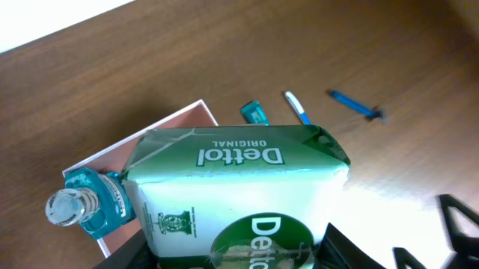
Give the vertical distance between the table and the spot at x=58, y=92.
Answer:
~0.0 inches.
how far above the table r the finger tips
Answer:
~12.4 inches.
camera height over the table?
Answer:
~16.3 inches.
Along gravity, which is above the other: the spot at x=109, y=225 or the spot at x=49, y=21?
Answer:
The spot at x=109, y=225.
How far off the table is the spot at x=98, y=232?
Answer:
~5.3 inches.
